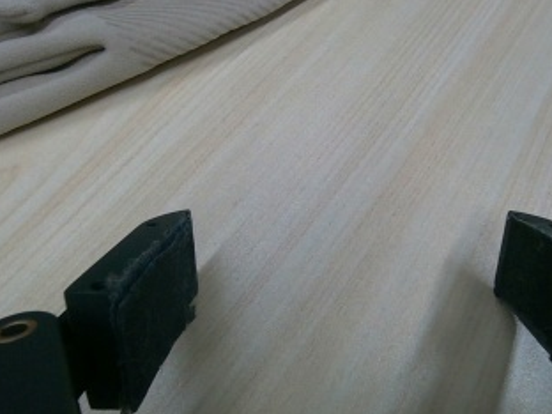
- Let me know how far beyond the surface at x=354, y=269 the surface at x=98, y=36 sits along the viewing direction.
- ~28 mm.
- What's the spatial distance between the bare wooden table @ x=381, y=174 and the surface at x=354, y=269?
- ~33 mm.
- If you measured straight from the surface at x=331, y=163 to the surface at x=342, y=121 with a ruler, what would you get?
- ~18 mm.
